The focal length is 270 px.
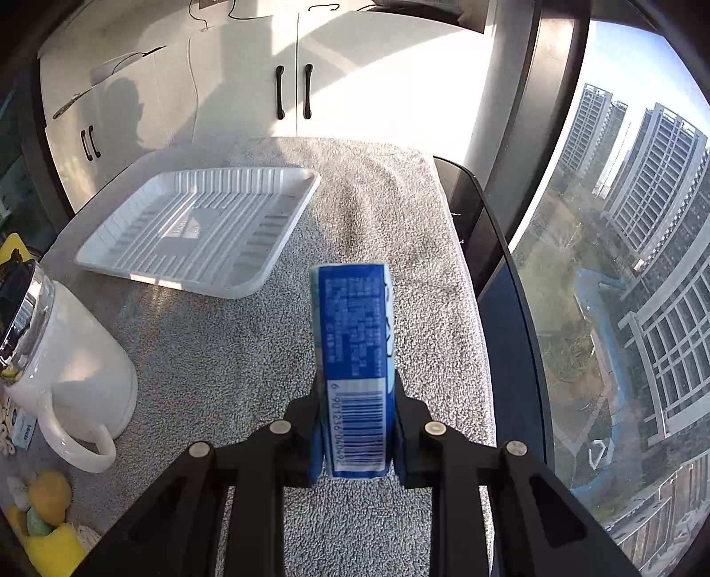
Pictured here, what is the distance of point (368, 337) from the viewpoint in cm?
7.8

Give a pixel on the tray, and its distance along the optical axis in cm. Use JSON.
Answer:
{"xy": [200, 227], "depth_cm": 25.9}

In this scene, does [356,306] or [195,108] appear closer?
[356,306]

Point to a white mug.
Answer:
[76,377]

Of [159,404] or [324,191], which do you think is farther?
[324,191]

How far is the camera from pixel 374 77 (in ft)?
1.292

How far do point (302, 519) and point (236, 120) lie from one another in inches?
27.64

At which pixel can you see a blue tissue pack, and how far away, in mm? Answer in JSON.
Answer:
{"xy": [355, 355], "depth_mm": 78}

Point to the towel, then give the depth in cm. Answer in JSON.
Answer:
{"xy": [400, 213], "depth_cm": 29.1}

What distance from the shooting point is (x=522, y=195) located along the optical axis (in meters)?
0.484

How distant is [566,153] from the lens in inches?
15.25

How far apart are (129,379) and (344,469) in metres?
0.170

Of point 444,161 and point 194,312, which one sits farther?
point 444,161

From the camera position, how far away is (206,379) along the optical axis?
0.532 ft

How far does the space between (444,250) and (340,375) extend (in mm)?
213

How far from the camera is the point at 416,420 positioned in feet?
0.273

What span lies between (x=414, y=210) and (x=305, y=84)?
1.319 feet

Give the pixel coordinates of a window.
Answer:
[621, 266]

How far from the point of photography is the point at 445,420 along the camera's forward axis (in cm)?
15.8

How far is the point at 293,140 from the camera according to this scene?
0.429m

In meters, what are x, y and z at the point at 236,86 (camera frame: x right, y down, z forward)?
(-0.261, -0.485, 0.407)

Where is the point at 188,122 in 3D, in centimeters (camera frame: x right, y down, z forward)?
(-41.8, -46.2, 46.6)
